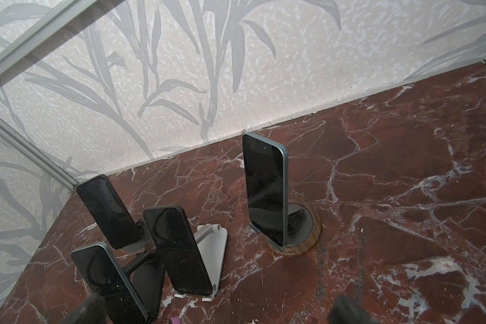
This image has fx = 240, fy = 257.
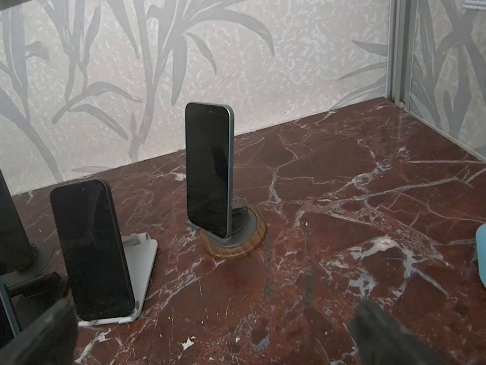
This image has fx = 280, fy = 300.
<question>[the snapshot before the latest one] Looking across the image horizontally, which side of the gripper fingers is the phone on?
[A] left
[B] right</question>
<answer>A</answer>
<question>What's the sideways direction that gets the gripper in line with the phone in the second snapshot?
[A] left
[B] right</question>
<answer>A</answer>
